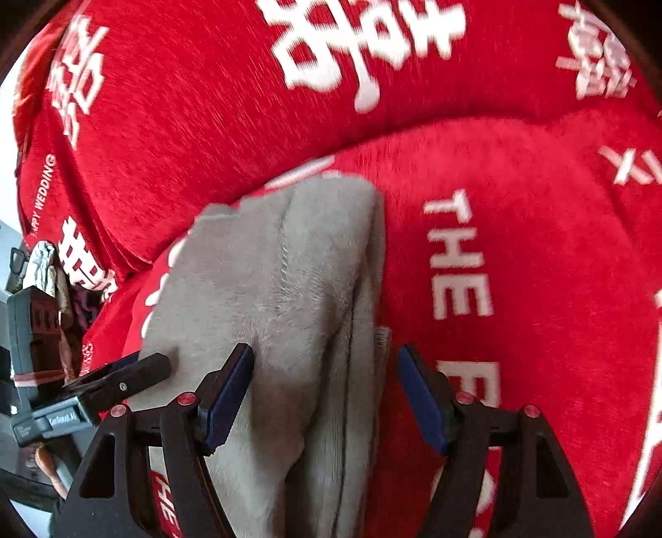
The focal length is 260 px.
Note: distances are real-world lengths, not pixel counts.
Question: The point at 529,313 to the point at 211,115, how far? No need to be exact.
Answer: 32 cm.

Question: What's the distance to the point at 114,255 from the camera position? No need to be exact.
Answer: 45 cm.

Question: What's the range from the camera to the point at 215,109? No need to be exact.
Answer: 20 cm.

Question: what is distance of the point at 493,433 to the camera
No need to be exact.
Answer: 6 cm.

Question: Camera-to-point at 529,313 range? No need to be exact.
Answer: 11 cm.

